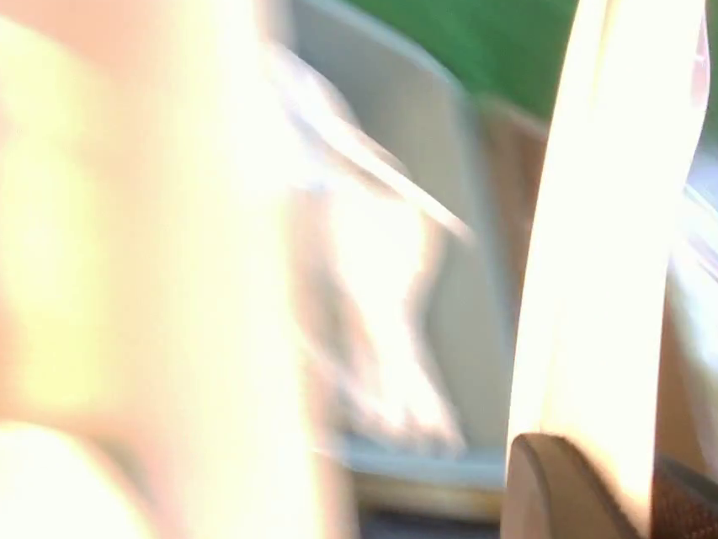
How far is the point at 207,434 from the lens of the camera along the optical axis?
334mm

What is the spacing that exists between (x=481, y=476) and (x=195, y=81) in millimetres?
283

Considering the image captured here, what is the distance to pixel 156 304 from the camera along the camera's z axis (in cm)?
38.3

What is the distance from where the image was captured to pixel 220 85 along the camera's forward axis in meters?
0.380

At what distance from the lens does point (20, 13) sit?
43.0 cm

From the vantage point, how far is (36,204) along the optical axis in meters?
0.409

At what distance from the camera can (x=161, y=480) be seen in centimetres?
35.0

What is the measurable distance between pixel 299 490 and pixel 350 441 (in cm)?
11.7

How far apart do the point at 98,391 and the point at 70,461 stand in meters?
0.084

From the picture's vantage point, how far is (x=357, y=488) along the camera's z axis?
0.501 meters

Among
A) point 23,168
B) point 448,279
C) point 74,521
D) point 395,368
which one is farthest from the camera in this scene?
point 448,279

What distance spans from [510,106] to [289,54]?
0.214 meters

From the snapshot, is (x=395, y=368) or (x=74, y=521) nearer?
(x=74, y=521)

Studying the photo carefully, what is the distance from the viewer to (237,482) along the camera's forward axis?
1.037ft

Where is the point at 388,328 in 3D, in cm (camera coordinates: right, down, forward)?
(1.9, 3.8, 48.9)

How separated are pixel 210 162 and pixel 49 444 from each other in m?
0.152

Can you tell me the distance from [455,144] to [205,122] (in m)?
0.251

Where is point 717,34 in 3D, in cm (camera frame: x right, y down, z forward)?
(26.8, -17.7, 60.0)

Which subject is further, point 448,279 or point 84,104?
point 448,279

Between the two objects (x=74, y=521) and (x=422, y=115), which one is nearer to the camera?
(x=74, y=521)

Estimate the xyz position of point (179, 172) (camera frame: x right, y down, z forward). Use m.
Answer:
(-0.093, -0.051, 0.391)

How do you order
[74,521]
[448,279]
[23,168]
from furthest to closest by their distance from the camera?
1. [448,279]
2. [23,168]
3. [74,521]

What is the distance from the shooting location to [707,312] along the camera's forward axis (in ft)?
3.219
